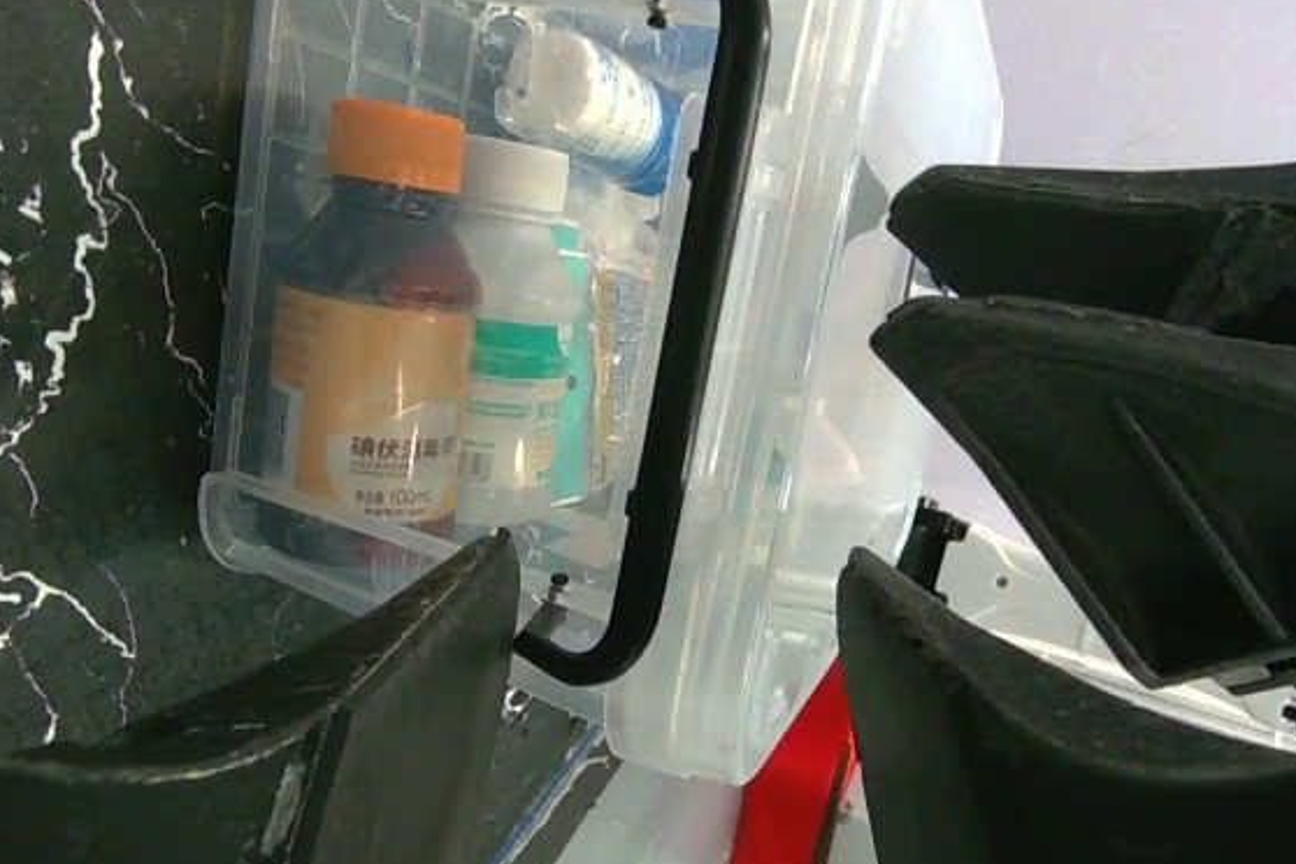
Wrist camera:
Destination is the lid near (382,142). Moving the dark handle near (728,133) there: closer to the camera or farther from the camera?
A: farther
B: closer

A

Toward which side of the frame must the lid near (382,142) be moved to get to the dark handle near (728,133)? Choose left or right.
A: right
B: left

A

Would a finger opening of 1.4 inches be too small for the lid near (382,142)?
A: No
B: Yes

A

